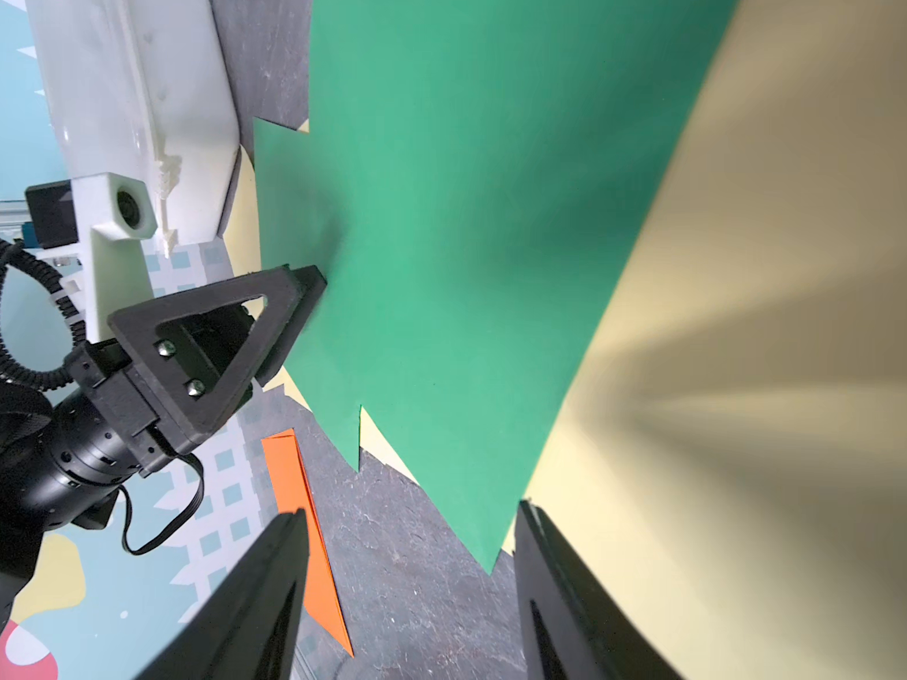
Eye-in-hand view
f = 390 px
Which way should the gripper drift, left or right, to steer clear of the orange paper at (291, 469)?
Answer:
Right.
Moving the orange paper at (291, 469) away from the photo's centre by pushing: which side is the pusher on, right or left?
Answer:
Right.
